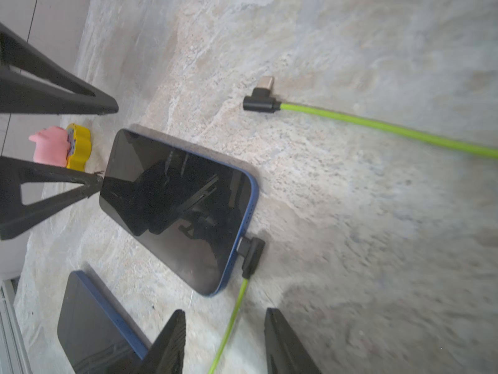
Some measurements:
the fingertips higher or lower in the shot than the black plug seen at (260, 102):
lower
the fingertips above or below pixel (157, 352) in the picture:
above
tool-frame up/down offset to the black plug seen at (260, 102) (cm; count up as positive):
8.1
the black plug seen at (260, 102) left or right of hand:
right
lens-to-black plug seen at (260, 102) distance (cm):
11.1
